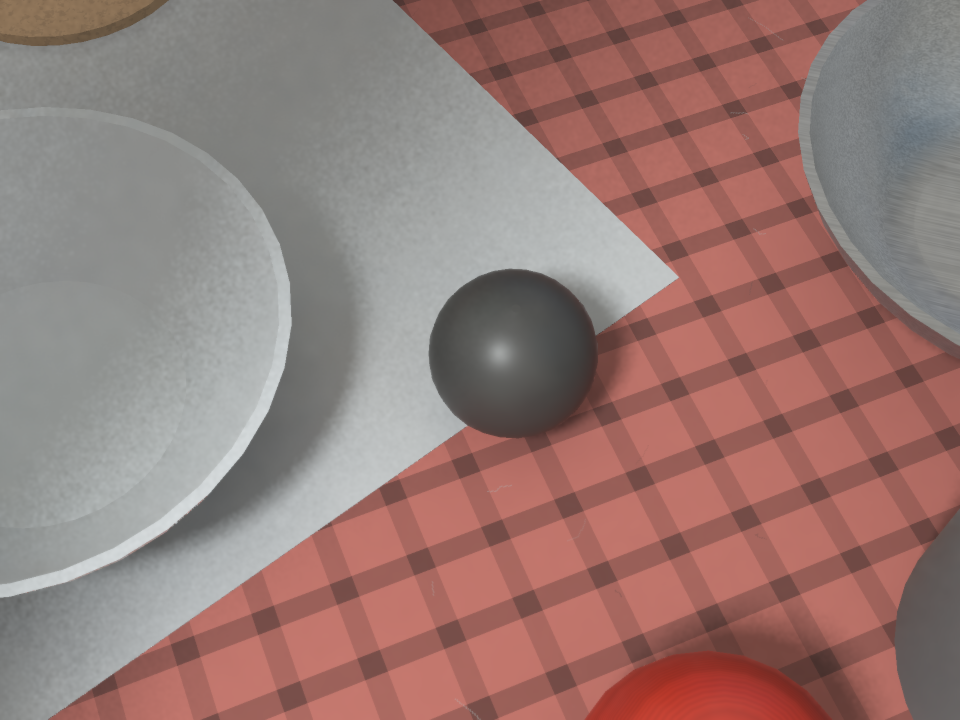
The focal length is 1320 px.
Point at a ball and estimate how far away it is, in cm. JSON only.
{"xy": [513, 353], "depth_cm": 31.2}
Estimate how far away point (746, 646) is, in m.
0.319
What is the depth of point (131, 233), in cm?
35.9
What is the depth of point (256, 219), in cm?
33.1
